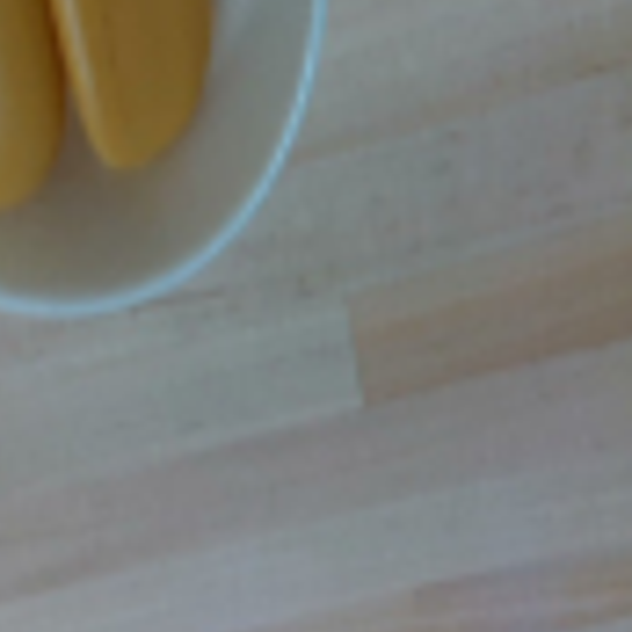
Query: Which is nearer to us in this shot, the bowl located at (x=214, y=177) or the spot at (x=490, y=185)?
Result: The bowl located at (x=214, y=177).
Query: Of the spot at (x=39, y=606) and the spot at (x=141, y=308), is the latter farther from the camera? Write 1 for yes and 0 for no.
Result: 0
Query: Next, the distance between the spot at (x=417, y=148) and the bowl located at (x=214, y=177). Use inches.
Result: About 2.7 inches.
